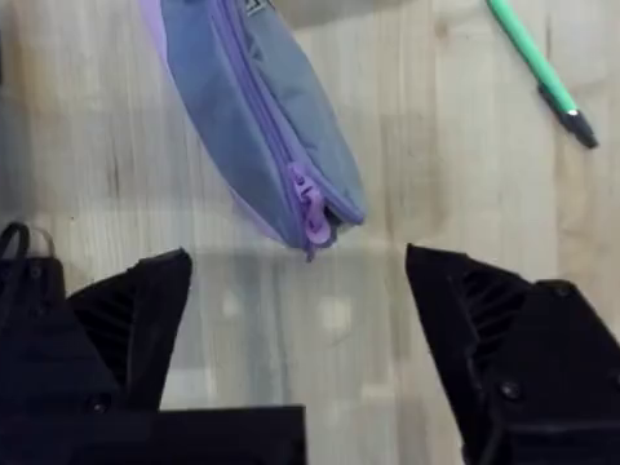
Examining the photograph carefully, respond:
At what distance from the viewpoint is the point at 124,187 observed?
34.5 cm

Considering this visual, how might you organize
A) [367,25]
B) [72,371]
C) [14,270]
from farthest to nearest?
[367,25] > [14,270] > [72,371]

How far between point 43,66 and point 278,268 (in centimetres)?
22.4

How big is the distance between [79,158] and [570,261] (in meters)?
0.39

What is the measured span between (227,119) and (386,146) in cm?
14.1

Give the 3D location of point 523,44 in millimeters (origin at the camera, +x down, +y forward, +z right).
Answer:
(-143, 360, 162)

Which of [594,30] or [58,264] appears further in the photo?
[594,30]

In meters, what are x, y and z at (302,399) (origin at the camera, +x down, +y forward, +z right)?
(0.130, 0.370, -0.006)

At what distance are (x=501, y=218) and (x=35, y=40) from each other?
371 mm

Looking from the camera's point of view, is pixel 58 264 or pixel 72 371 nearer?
pixel 72 371

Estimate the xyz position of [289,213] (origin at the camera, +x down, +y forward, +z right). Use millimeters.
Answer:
(-11, 266, -11)

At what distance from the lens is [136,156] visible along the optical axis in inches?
13.54

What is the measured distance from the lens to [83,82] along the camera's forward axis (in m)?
0.34

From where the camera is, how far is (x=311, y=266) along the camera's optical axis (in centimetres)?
36.2

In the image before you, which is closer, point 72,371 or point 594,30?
point 72,371

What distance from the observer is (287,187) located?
0.849 feet

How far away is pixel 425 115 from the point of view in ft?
1.19

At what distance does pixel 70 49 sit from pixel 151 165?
0.329 feet

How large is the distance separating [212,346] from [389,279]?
0.477ft

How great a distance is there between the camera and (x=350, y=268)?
0.37 m

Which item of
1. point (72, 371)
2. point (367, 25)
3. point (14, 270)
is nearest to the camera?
point (72, 371)

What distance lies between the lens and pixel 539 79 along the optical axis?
0.37 meters

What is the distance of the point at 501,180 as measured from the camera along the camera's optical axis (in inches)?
14.66
